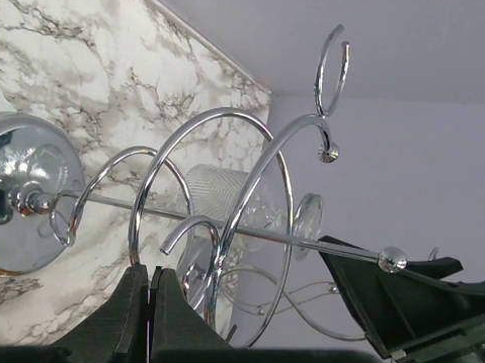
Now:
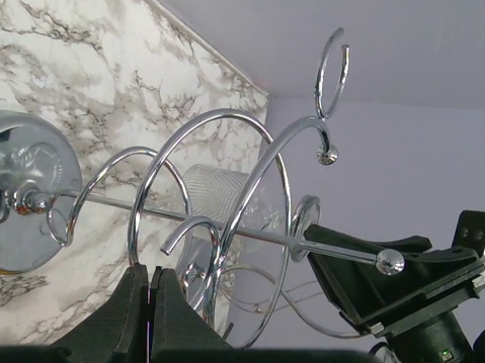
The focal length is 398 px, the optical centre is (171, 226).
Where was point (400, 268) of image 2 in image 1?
[402, 266]
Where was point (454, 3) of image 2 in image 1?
out of view
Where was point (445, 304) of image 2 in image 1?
moved
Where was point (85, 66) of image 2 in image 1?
[77, 63]
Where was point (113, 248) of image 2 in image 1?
[110, 249]
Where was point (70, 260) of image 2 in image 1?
[64, 262]
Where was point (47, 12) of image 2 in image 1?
[36, 8]
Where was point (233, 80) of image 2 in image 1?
[233, 77]
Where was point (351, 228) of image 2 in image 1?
[356, 227]
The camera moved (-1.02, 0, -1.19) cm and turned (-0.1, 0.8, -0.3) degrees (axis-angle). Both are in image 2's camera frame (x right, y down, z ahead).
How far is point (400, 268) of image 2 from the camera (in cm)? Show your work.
Match in image 1: (402, 266)
Lens distortion: small
Without the rotation = (402, 266) rotated by (0.1, -0.8, 0.3) degrees = (394, 266)
Shift in x = 394 - 400 = -6 px, too small to triangulate
Estimated depth ≈ 30.0 cm
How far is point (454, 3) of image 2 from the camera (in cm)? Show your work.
Match in image 1: out of view, so can't triangulate
Estimated depth ≈ 40.0 cm
